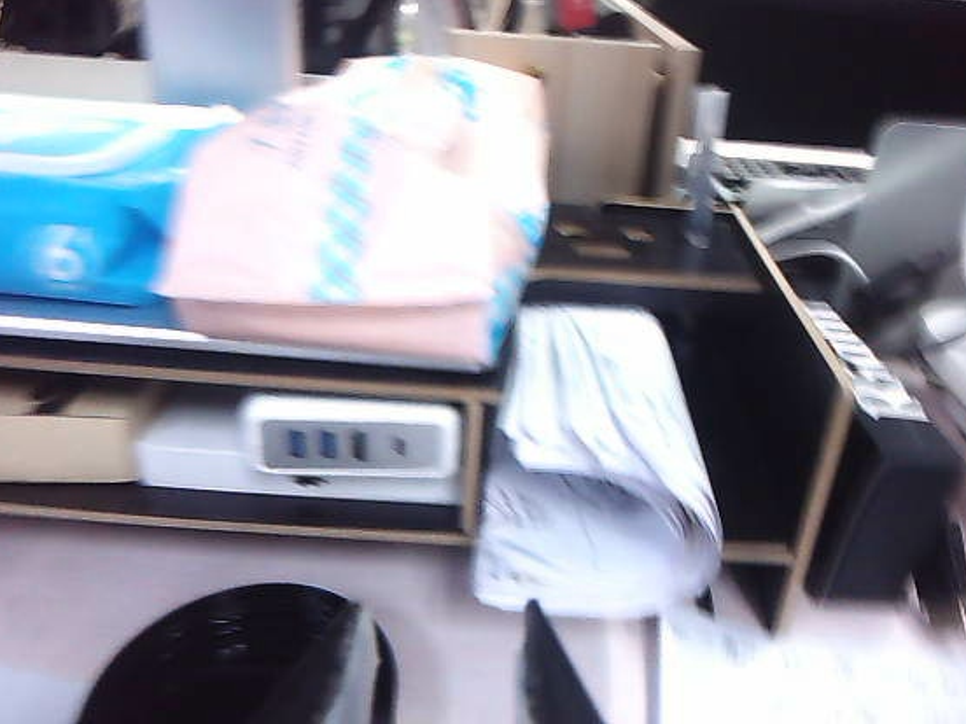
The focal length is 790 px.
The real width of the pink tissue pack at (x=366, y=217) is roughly 5 inches.
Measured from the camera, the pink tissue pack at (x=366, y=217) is 10 inches away.
